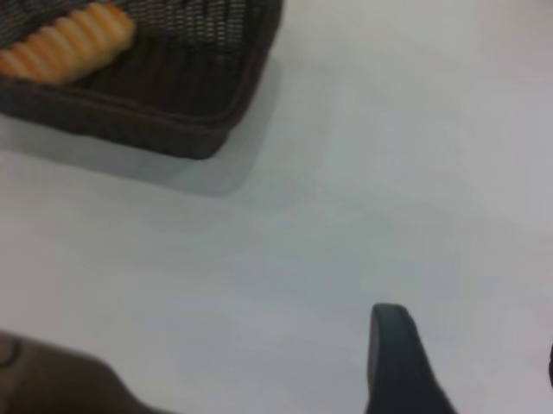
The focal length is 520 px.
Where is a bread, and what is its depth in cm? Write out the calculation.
Position in the image: (83, 40)
Endpoints: (54, 22), (81, 75)
Size in pixels = √((81 − 54)² + (75 − 22)²) = 59 px
Actual size ≈ 6.0 cm
Depth = focal length × actual size ÷ size in pixels = 520 × 6.0 ÷ 59 = 52.9 cm
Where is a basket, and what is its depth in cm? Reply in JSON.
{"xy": [174, 95], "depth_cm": 54.7}
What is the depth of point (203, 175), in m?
0.509
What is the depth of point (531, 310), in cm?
45.5
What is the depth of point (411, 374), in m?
0.093
